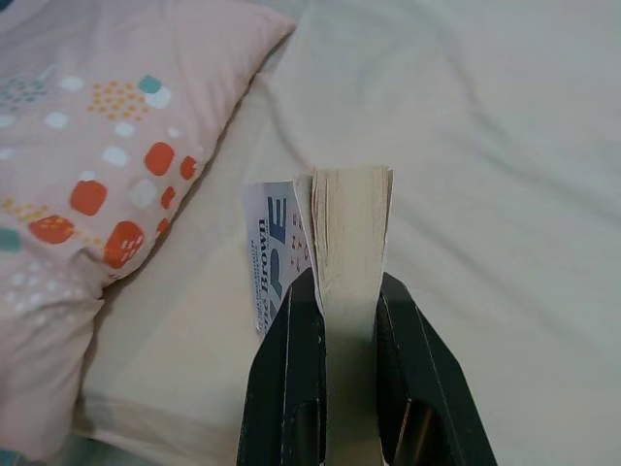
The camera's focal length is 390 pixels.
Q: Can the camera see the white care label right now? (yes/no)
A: no
Q: Give a pixel on a paperback book, and its distance along the optical axis in cm.
A: (349, 228), 8.7 centimetres
